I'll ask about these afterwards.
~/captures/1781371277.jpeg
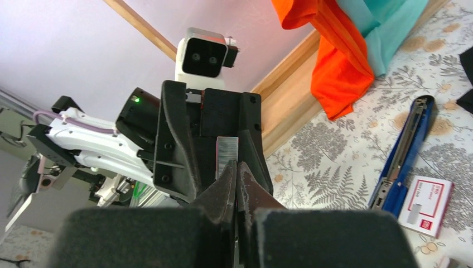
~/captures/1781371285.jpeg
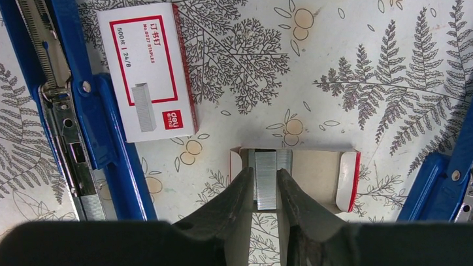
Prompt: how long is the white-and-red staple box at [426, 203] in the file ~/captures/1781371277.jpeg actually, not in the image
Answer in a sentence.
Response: The object referred to as the white-and-red staple box at [426, 203] in the file ~/captures/1781371277.jpeg is roughly 2.7 inches long.

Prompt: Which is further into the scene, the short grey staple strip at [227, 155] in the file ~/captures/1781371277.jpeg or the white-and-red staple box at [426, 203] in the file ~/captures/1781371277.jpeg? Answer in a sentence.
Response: Of the two, the short grey staple strip at [227, 155] in the file ~/captures/1781371277.jpeg and the white-and-red staple box at [426, 203] in the file ~/captures/1781371277.jpeg, the farther is the white-and-red staple box.

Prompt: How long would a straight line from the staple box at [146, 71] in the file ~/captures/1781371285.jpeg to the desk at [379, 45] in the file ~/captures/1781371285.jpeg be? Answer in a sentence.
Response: The 3D distance between the staple box at [146, 71] in the file ~/captures/1781371285.jpeg and the desk at [379, 45] in the file ~/captures/1781371285.jpeg comes to 5.0 inches.

